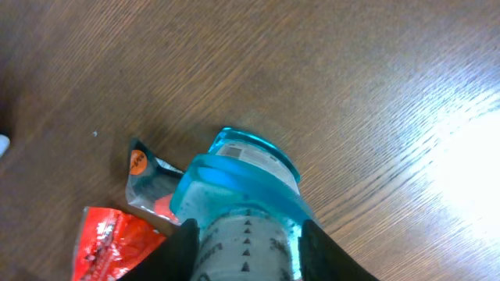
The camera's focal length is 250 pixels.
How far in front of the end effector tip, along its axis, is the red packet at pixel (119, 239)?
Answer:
98 millimetres
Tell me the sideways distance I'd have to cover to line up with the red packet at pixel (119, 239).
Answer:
118 millimetres left
